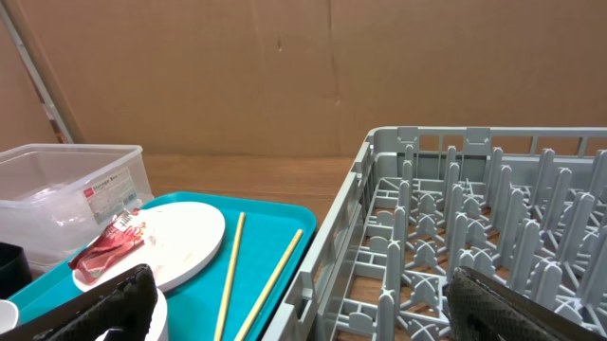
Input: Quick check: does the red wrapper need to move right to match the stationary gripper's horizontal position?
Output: Yep.
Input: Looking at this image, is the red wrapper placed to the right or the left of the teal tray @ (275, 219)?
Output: Left.
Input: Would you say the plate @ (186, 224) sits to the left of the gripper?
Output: Yep.
